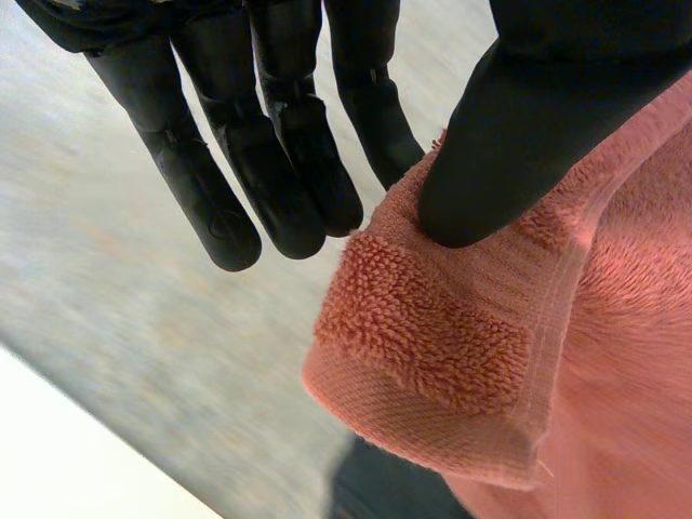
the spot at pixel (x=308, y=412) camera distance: 785 mm
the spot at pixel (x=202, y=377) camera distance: 724 mm
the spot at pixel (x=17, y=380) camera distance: 660 mm
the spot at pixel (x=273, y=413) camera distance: 765 mm
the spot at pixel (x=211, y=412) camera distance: 734 mm
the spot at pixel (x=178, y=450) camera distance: 732 mm
